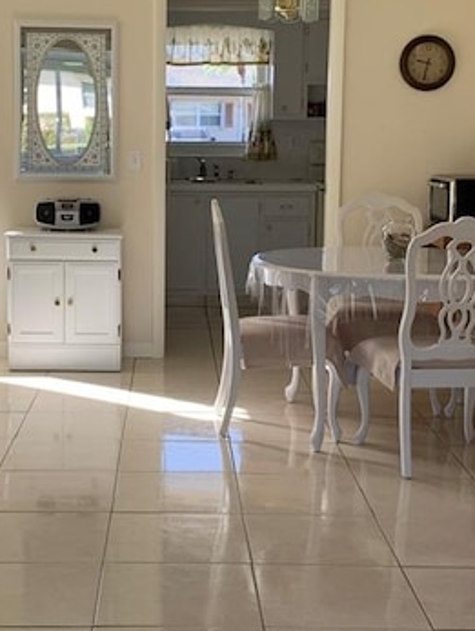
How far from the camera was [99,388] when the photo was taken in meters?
5.89

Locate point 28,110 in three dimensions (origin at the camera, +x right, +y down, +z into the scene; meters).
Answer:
(-1.17, -1.16, 6.28)

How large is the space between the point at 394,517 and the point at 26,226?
3159 mm

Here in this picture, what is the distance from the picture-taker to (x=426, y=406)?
5625 millimetres

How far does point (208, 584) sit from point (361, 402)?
1806 mm

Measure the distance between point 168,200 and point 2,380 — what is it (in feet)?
8.85

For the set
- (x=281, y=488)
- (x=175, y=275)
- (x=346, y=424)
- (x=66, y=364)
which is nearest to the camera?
(x=281, y=488)

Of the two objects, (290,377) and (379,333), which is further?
(290,377)

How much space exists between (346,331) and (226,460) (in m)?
0.89

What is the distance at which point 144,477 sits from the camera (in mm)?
4411

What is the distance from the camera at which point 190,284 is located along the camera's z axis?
27.6 feet

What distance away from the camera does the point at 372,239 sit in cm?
627

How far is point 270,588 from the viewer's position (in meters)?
3.39

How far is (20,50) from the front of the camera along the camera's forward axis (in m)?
6.22

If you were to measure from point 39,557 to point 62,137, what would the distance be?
130 inches

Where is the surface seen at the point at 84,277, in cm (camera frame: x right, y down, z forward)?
(-83, -21, 615)

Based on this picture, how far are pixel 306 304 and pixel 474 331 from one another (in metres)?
0.82

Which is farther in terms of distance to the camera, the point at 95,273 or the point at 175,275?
the point at 175,275

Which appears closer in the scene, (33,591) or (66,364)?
(33,591)

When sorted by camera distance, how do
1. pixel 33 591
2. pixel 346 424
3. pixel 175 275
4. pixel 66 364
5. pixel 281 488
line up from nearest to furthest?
pixel 33 591, pixel 281 488, pixel 346 424, pixel 66 364, pixel 175 275

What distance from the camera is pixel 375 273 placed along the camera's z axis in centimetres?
465

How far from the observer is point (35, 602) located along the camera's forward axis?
3.24m

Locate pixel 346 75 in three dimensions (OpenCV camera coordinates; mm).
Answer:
(609, -1346, 6339)
